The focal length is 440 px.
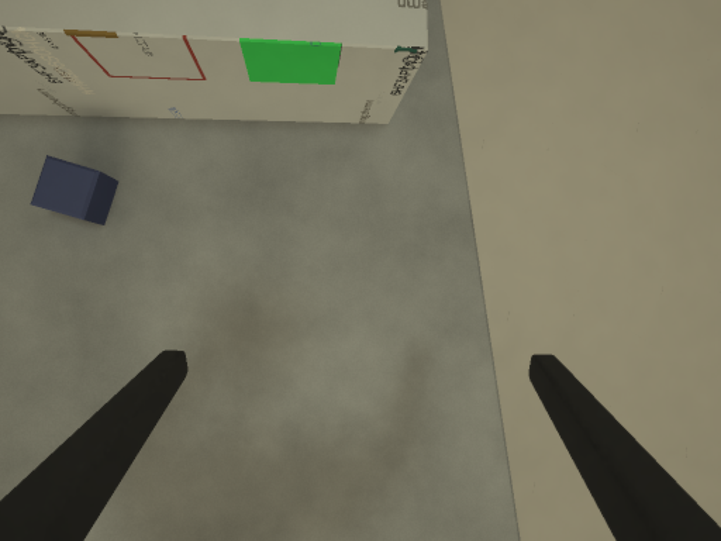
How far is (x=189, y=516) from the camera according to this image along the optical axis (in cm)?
22.4

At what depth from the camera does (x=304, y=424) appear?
0.233 metres

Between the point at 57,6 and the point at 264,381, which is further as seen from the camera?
the point at 264,381

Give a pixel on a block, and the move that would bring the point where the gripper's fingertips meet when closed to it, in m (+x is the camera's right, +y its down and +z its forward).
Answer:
(75,190), offset (-0.128, -0.064, 0.067)

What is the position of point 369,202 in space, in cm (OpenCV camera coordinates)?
(0.5, -3.7, 24.0)

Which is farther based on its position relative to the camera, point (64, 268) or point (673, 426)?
point (673, 426)

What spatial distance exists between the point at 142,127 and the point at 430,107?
6.04 inches

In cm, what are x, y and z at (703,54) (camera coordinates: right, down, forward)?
(78.5, -49.5, 100.3)

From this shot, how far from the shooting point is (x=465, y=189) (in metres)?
0.247

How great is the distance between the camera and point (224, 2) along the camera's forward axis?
0.154 meters

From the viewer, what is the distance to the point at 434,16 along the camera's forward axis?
24.7 centimetres

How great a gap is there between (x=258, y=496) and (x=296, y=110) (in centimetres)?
20.0

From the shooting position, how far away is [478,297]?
24.7 centimetres

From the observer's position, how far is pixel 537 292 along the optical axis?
3.074ft

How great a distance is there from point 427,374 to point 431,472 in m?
0.054

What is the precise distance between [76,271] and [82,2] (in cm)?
12.6

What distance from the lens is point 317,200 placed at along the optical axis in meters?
0.236
